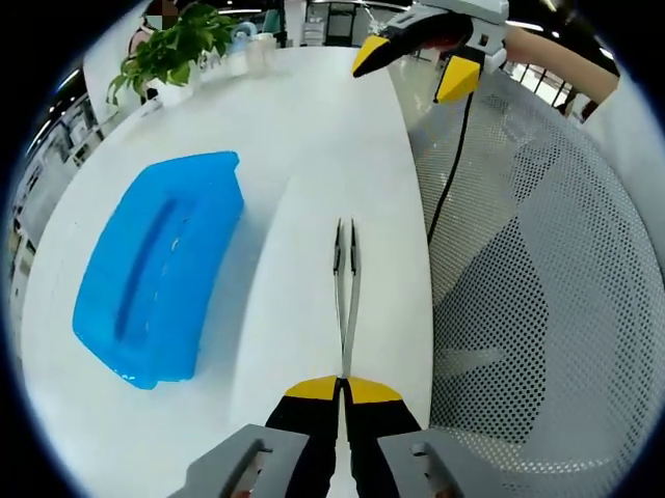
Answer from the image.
[request] Depth to the tweezers at column 350, row 323, please. (Unit: metres) Round it. Tell me briefly.
[reply] Estimated at 0.14 m.
[request] what is distance between the tweezers at column 350, row 323 and the blue container at column 156, row 270
(Unit: metres) Round it. Tell me briefly.
[reply] Looks like 0.17 m.
[request] What distance separates the spot at pixel column 309, row 252 from the camera, in metres? Round it. Tell me briefly.
[reply] Roughly 0.16 m from the viewpoint.
[request] The spot at pixel column 330, row 220 and the spot at pixel column 250, row 171: distance, in metres? Round it. Tell me briefly.
[reply] roughly 0.11 m
